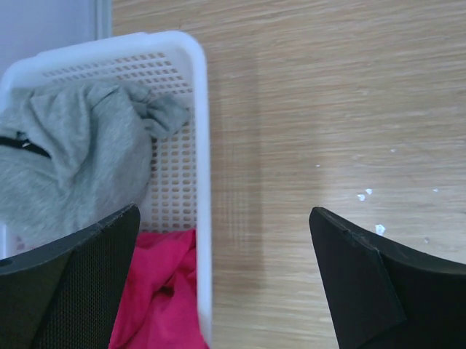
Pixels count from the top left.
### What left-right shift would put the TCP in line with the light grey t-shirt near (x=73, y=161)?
16.4 cm to the left

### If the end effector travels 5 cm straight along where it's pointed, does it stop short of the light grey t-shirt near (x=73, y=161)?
Yes

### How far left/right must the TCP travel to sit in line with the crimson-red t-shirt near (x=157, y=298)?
7.2 cm to the left

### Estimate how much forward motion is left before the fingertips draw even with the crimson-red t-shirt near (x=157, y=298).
0.6 cm

